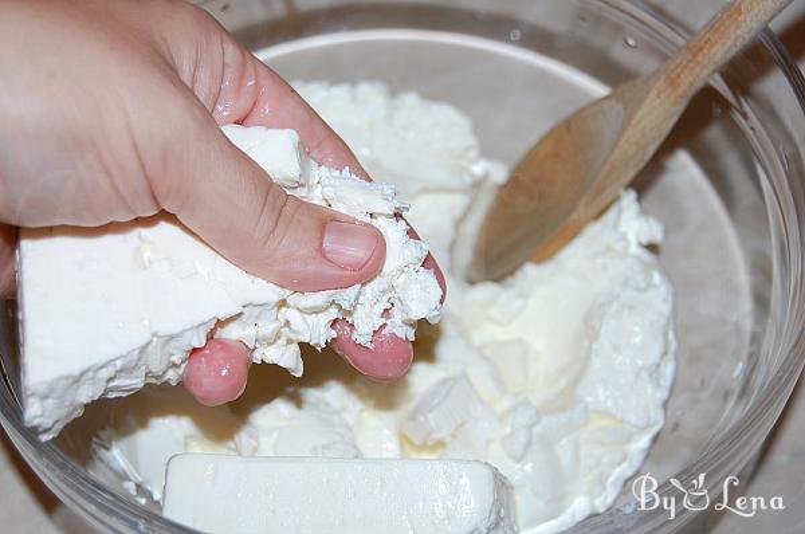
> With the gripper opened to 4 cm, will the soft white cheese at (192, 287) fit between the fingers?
nope
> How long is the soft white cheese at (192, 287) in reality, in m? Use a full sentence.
The length of the soft white cheese at (192, 287) is about 0.110 m.
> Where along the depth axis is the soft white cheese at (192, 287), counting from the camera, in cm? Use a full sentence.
The camera sees the soft white cheese at (192, 287) at a depth of 39.0 cm.
